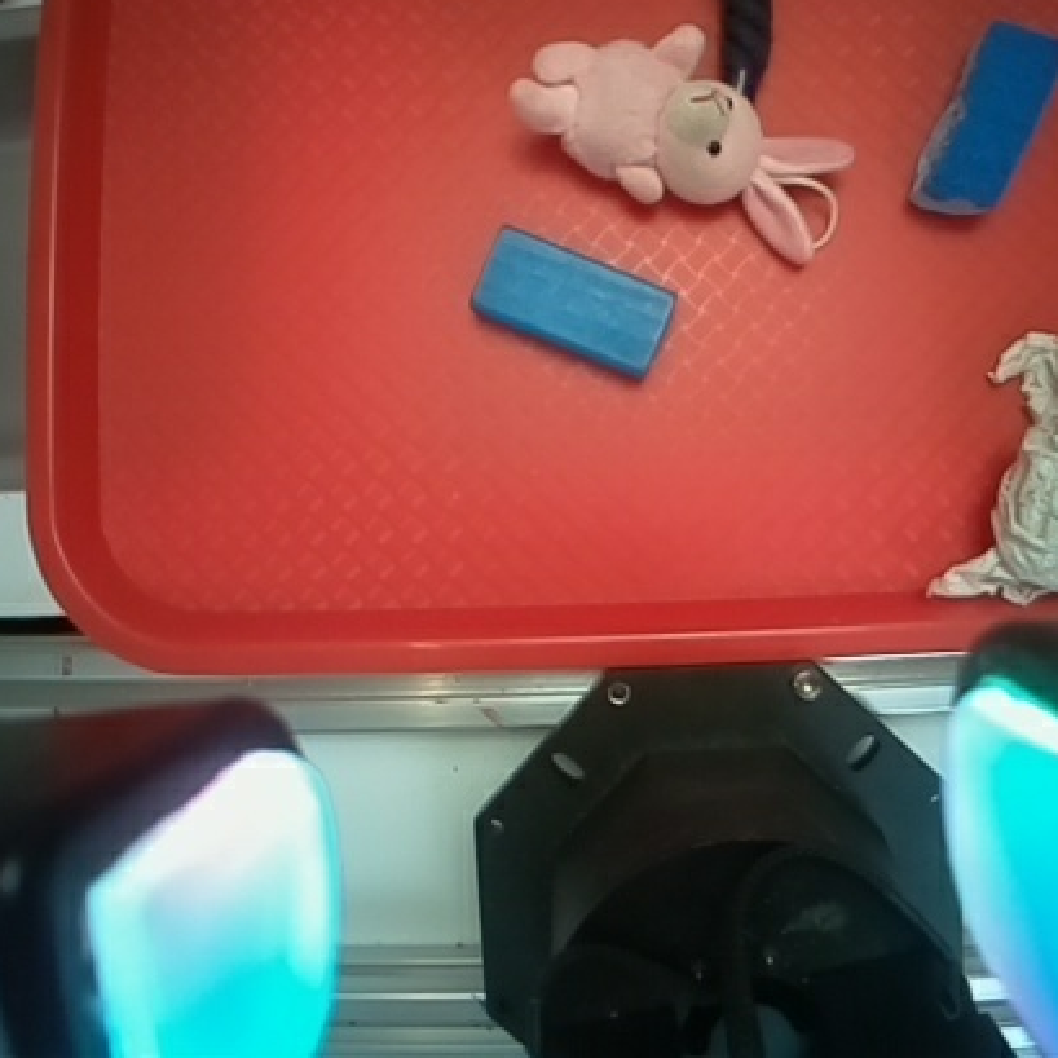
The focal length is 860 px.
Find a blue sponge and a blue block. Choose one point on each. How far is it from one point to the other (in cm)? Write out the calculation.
Blue sponge: pixel (992, 120), depth ≈ 28.7 cm
Blue block: pixel (572, 301), depth ≈ 28.5 cm
Gap in the image plane ≈ 15.6 cm
Depth gap = 28.7 - 28.5 = 0.2 cm
Distance = √(gap in the image plane² + depth gap²) = √(15.6² + 0.2²) = 15.6 cm
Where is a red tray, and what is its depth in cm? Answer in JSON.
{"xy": [252, 516], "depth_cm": 29.1}
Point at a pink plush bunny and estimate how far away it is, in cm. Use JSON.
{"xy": [666, 128], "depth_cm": 27.2}
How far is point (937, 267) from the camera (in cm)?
29.7
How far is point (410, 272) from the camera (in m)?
0.296
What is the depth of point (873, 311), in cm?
29.5
